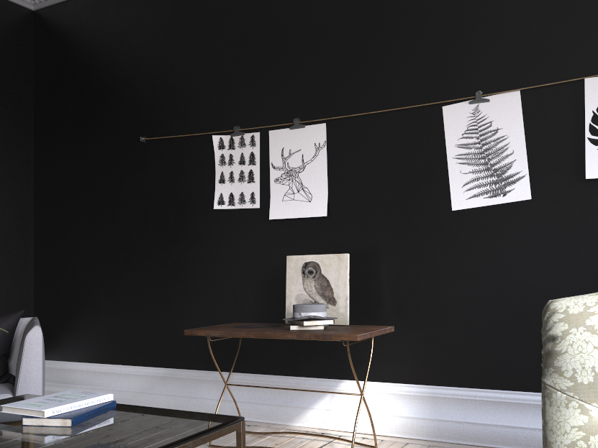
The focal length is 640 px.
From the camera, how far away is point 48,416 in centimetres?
206

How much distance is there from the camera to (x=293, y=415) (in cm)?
435

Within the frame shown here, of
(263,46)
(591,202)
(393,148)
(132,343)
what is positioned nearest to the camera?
(591,202)

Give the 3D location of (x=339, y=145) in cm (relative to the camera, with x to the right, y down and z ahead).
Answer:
(27, -53, 434)

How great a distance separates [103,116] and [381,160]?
2.56 m

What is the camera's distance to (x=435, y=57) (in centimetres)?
405

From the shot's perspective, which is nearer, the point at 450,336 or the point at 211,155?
the point at 450,336

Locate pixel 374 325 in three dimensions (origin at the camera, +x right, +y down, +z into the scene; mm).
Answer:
(491, 660, 4149)

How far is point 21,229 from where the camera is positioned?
5.62m

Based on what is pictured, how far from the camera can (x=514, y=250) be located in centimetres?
377

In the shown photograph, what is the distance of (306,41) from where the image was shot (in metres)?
4.50

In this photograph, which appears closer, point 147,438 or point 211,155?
point 147,438

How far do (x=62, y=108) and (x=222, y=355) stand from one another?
2686 millimetres

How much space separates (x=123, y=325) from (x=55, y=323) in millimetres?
793

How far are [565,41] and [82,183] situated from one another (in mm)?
3895

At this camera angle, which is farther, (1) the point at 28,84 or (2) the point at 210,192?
(1) the point at 28,84

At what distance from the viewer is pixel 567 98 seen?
3673 millimetres

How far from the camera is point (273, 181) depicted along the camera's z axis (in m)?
4.57

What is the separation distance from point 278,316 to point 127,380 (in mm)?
1506

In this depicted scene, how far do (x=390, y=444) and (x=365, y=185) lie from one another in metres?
1.63

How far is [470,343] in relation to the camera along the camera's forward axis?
385 cm

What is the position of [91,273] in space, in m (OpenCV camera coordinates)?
(-1.76, 0.42, 5.37)

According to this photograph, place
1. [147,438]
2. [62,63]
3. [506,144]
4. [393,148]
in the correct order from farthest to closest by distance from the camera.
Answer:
[62,63] > [393,148] > [506,144] > [147,438]
